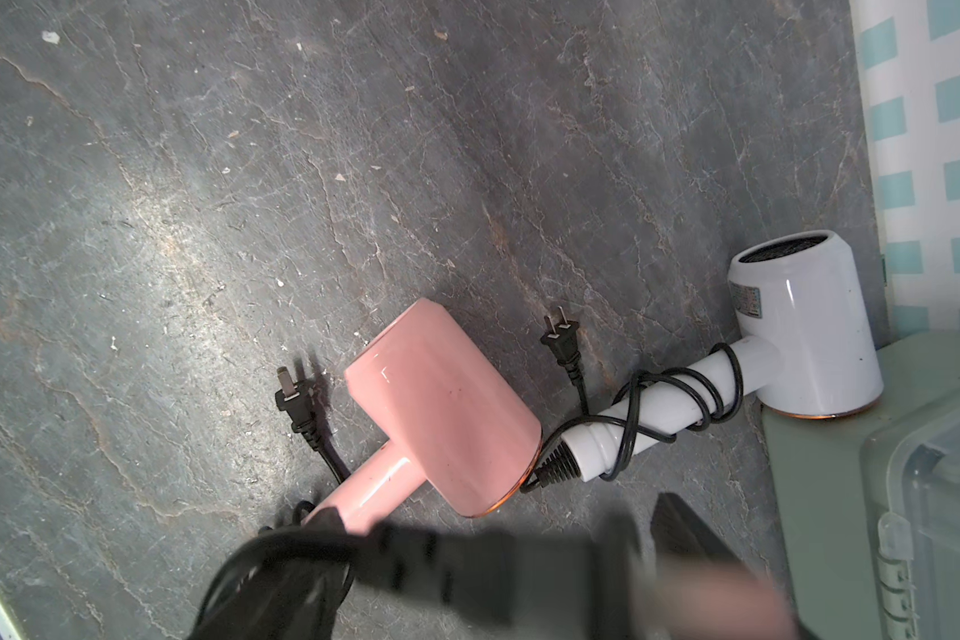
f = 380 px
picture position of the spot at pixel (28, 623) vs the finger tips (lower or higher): lower
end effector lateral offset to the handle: 6.5 cm left
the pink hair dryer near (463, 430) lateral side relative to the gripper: left
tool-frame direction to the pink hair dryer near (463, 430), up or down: down
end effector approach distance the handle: 10.6 cm
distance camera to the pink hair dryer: 21.3 cm
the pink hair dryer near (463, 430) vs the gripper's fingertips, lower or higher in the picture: higher
